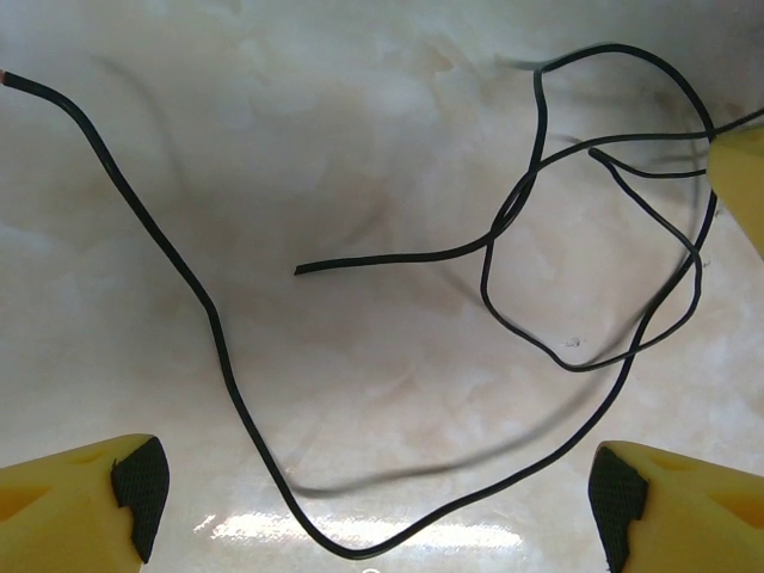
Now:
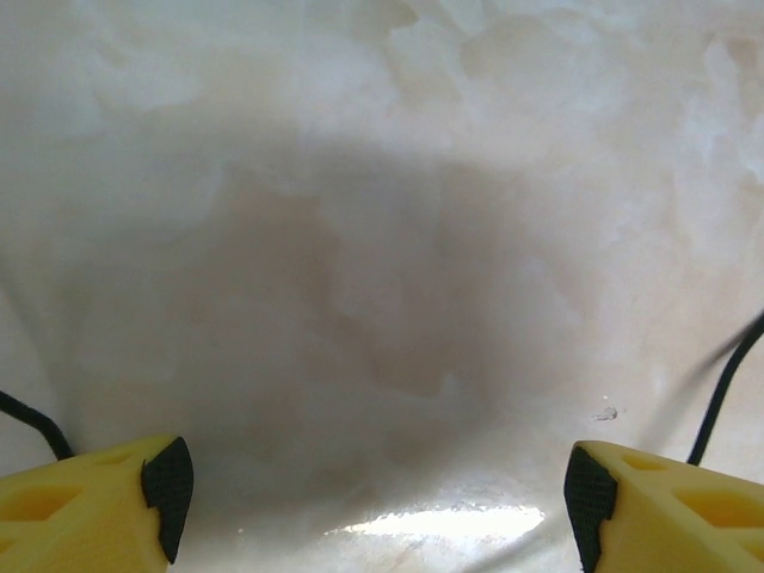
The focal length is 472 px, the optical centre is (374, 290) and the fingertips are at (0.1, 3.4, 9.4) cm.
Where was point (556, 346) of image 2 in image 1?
[538, 292]
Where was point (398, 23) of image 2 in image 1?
[440, 68]
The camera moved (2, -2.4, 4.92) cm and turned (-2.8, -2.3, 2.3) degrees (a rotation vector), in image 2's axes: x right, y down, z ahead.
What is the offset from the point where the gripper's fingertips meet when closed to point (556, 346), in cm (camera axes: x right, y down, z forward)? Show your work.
Match in image 1: (538, 292)
Lens distortion: small
Corrected for the turn = (538, 292) rotated by (2.8, 2.3, -2.3) degrees = (559, 262)
Disparity in y = 262 − 346 = -84 px
Pixels from centre = 262 − 290 = -28 px
Depth = (focal length × move down − pixels from centre × move ahead) / disparity = (472 × (-2.4) − (-28) × 4.92) / (-84) = (-1132.8 − (-137.76)) / (-84) = -995.04 / (-84) = 11.8 cm
Right of the camera = (x − centre x) × depth / focal length = (556 − 374) × 11.8 / 472 = 4.5 cm
Down from the camera = (y − centre y) × depth / focal length = (346 − 290) × 11.8 / 472 = 1.4 cm
Offset = (right, down, depth) − fingertips = (4.5, 1.4, 11.8) − (0.1, 3.4, 9.4) = (4.4, -2.0, 2.4) cm
Is that point where the fingertips would close? no
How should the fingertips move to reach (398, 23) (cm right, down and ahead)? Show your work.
Match in image 1: (440, 68)
Lens distortion: small
Corrected for the turn = (440, 68) rotated by (2.8, 2.3, -2.3) degrees = (452, 35)
Disparity in x = 452 − 398 = 54 px
Pixels from centre = 452 − 374 = 78 px
Depth = (focal length × move right − pixels from centre × move ahead) / disparity = (472 × 2 − 78 × 4.92) / 54 = (944 − 383.76) / 54 = 560.24 / 54 = 10.4 cm
Right of the camera = (x − centre x) × depth / focal length = (398 − 374) × 10.4 / 472 = 0.5 cm
Down from the camera = (y − centre y) × depth / focal length = (23 − 290) × 10.4 / 472 = -5.9 cm
Offset = (right, down, depth) − fingertips = (0.5, -5.9, 10.4) − (0.1, 3.4, 9.4) = (0.4, -9.3, 1.0) cm
Is that point where the fingertips would close? no
